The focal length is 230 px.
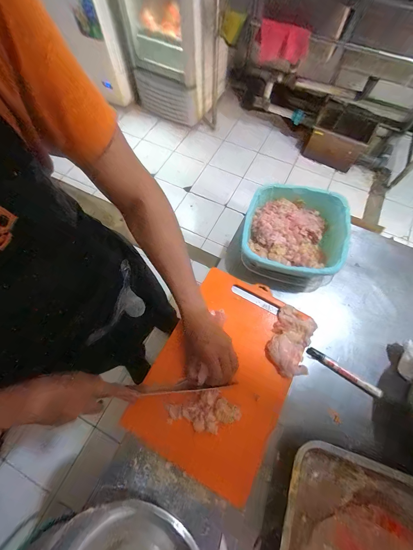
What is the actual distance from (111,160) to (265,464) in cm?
52.9

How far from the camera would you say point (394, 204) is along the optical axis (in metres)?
1.687

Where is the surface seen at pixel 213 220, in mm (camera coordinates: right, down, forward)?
(53, -401, 1692)

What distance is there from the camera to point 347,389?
0.430m

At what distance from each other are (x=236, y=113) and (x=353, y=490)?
2268 millimetres

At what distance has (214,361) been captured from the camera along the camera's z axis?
15.70 inches

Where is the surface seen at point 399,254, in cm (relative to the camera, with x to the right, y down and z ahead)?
(44.4, -4.8, 53.0)

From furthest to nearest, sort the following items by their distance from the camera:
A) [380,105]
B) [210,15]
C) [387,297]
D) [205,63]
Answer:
[380,105] > [205,63] > [210,15] > [387,297]

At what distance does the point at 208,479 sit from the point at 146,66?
7.575 ft

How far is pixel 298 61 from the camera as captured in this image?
4.793ft

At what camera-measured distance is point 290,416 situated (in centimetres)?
43.1

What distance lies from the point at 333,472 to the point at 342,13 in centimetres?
174.2

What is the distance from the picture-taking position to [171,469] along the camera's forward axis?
15.33 inches

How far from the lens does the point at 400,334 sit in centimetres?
47.5

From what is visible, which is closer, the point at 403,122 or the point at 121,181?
the point at 121,181

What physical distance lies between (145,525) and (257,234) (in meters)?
0.532

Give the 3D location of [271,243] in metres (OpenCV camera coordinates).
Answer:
(0.135, -0.066, 0.480)

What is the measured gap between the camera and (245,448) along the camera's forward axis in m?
0.419

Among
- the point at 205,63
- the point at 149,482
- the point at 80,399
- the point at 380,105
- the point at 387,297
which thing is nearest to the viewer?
the point at 80,399

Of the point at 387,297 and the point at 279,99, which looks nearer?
the point at 387,297

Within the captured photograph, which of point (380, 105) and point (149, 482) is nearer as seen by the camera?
point (149, 482)

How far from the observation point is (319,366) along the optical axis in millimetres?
450

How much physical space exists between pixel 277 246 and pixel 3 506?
5.085ft
